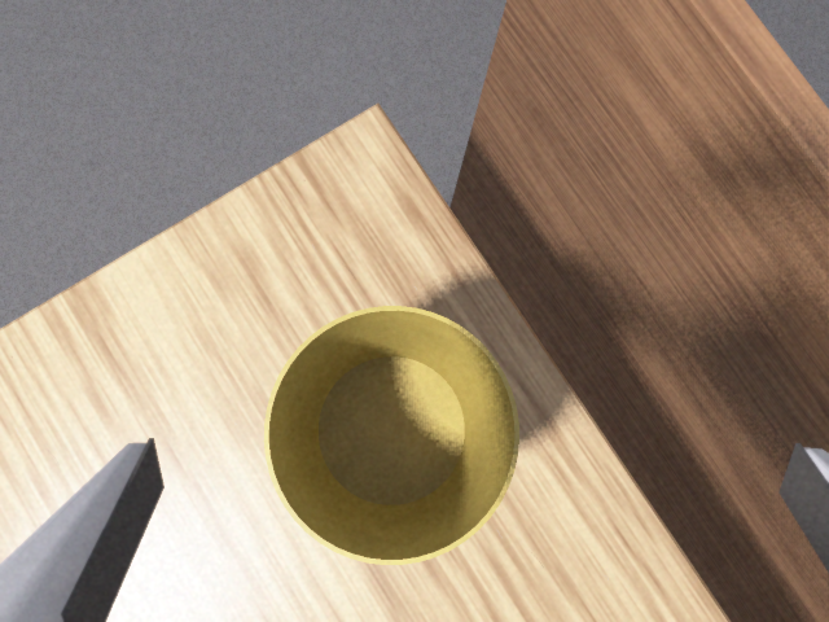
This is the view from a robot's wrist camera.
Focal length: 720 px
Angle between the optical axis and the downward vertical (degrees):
9°
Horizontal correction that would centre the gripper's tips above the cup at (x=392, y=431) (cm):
1.3 centimetres
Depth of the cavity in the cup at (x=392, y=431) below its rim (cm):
13.2 centimetres
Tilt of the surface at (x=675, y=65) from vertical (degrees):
0°
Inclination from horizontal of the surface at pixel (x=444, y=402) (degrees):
0°
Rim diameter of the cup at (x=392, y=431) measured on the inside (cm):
9.4 centimetres
